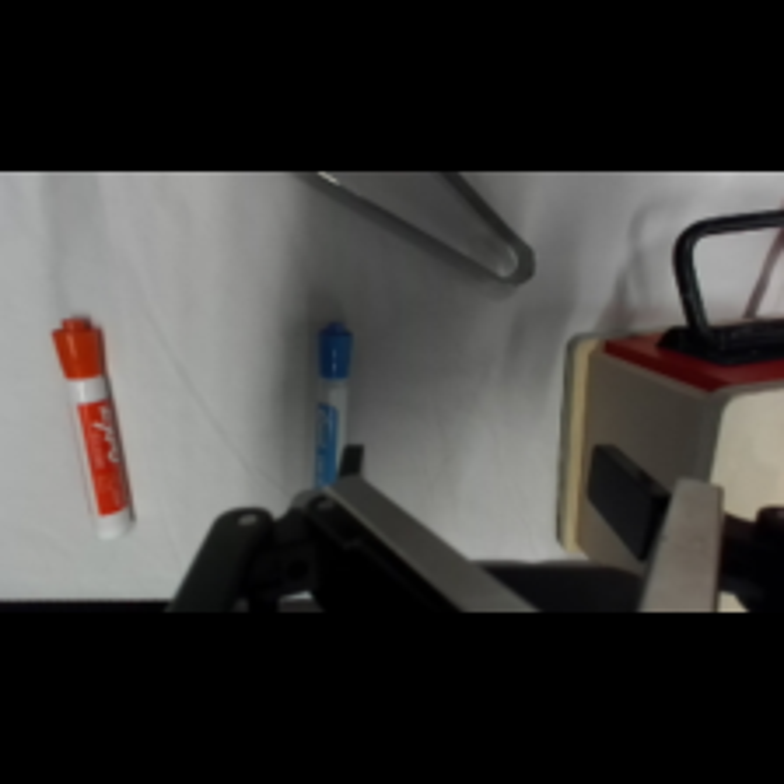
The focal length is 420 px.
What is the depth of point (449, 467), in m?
0.28
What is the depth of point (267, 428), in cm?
25.0
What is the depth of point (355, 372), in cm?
24.6
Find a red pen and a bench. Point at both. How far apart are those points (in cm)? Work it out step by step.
Red pen: at (96, 425), depth ≈ 22.7 cm
Bench: at (211, 264), depth ≈ 21.6 cm
Difference across the image ≈ 10.7 cm
Depth difference = 22.7 - 21.6 = 1.1 cm
Straight-line distance = √(difference across the image² + depth difference²) = √(10.7² + 1.1²) = 10.8 cm
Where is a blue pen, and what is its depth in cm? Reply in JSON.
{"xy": [330, 400], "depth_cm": 23.6}
